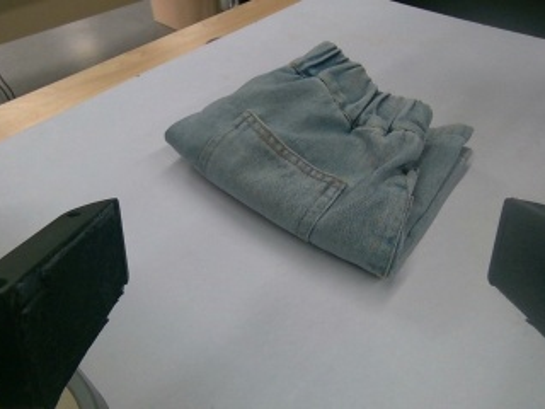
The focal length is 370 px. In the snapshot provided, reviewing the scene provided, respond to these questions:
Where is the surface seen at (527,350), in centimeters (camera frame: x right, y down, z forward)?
(14.5, 8.3, 21.1)

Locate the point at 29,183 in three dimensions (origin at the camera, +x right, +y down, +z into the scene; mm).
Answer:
(-200, -18, 300)

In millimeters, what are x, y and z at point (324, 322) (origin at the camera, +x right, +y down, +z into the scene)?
(31, 71, 221)

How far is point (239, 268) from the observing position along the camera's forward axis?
24.7cm

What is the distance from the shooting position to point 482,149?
1.089ft

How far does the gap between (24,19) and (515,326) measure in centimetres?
162.4

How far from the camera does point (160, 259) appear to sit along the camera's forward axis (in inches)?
9.87

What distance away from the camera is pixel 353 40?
1.567ft

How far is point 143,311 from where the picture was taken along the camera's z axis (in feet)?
0.739

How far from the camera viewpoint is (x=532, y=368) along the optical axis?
0.671ft

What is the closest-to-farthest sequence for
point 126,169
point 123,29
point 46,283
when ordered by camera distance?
point 46,283 < point 126,169 < point 123,29

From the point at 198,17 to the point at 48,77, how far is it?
0.808 meters

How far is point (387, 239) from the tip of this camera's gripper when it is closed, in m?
0.126

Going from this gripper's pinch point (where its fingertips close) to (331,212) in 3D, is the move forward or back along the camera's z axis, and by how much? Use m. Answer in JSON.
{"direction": "forward", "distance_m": 0.123}

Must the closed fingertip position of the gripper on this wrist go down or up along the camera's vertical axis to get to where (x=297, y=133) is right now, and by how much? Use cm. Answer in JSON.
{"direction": "up", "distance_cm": 5.3}

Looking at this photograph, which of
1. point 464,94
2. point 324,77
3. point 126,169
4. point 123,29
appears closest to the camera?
point 324,77

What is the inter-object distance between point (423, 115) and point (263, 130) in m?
0.122

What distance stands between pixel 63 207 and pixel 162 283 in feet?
0.367

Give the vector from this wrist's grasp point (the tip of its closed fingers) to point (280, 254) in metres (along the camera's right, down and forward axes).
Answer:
(-0.003, 0.032, 0.143)

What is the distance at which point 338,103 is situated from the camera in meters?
0.288

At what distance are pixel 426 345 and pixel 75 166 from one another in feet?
0.982

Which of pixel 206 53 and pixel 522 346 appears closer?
pixel 522 346

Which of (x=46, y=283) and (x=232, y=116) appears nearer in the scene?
(x=46, y=283)

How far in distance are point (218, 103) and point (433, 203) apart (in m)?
0.182

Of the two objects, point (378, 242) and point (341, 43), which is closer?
point (378, 242)

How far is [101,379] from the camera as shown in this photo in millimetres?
198

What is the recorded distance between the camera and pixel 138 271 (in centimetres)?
24.4
